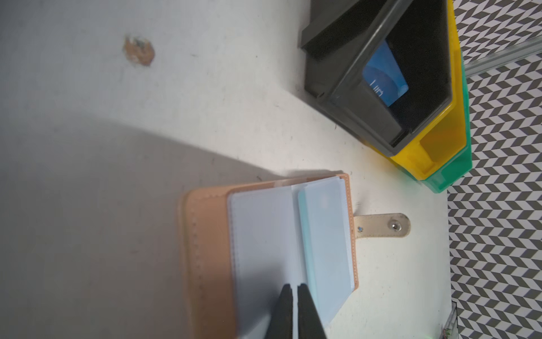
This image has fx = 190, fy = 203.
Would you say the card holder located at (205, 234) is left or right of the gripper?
left
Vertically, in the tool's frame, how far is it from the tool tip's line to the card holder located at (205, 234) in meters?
0.034 up
